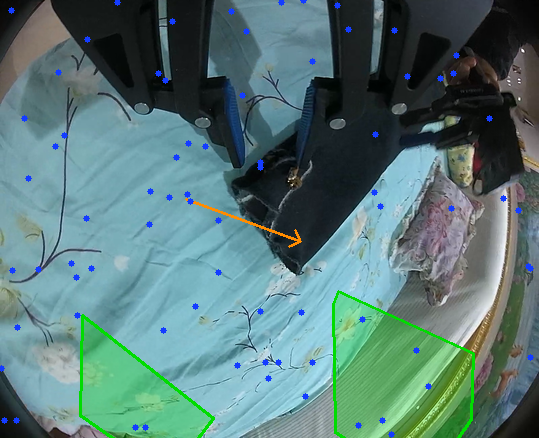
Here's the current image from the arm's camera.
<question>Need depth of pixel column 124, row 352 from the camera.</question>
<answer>11.1 centimetres</answer>
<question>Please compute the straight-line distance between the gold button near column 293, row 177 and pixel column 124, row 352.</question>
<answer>19.6 centimetres</answer>
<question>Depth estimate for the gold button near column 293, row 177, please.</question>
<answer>13.7 centimetres</answer>
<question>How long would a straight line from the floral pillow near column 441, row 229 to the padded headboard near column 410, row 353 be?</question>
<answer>35.9 centimetres</answer>
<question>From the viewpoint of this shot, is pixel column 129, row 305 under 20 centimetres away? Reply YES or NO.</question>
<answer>YES</answer>
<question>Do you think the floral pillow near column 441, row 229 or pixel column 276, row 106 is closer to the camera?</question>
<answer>Pixel column 276, row 106</answer>
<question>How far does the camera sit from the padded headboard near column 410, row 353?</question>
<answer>37.4 centimetres</answer>
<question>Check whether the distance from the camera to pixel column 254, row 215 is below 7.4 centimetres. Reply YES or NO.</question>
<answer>NO</answer>
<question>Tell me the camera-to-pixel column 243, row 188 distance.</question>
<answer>13.8 centimetres</answer>
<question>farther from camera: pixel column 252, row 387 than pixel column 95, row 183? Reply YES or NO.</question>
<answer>YES</answer>
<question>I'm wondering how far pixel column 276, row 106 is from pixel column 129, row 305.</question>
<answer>18.2 centimetres</answer>
